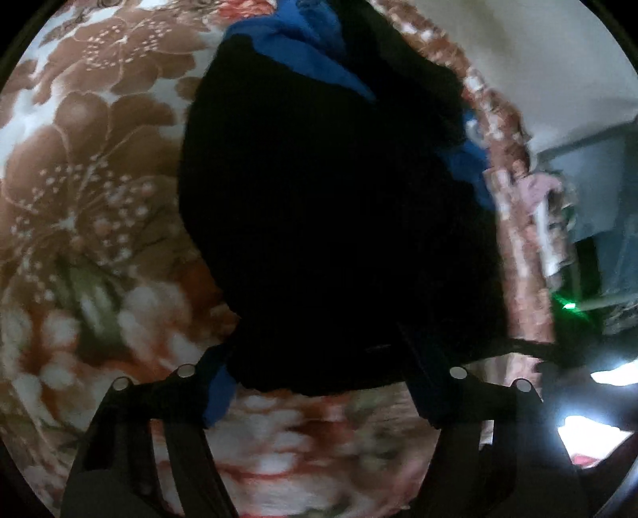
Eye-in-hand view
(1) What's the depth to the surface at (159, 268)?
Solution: approximately 0.11 meters
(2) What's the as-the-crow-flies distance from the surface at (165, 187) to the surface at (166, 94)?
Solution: approximately 0.08 meters
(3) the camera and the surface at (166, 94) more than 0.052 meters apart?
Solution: yes
